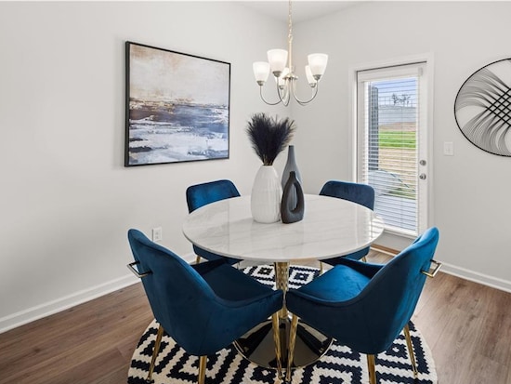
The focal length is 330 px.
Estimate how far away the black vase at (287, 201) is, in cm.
176.8
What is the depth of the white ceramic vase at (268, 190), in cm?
178.0
